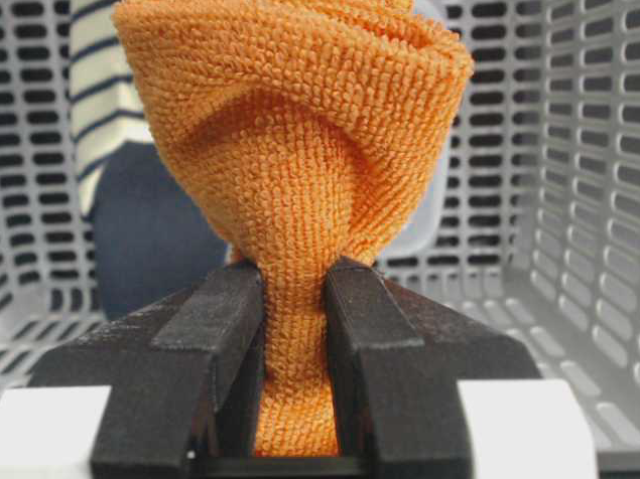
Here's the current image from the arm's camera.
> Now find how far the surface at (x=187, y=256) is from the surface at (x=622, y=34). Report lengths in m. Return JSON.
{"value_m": 0.253}
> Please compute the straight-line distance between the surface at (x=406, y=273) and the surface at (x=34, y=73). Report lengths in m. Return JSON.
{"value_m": 0.297}
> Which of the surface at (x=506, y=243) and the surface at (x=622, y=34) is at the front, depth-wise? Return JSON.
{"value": "surface at (x=622, y=34)"}
